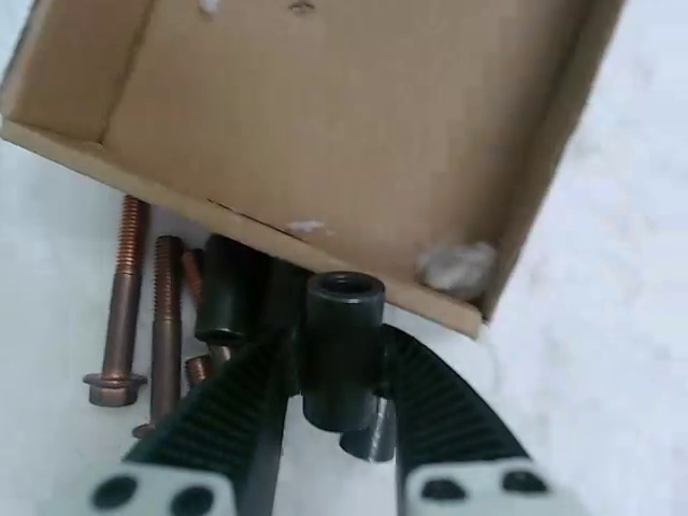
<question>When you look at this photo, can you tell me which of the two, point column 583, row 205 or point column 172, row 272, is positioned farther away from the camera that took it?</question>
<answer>point column 172, row 272</answer>
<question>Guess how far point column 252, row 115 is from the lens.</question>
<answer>16.5 cm</answer>
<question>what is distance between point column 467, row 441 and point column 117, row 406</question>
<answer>13.2 cm</answer>
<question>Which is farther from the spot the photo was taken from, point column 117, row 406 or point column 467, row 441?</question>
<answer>point column 117, row 406</answer>
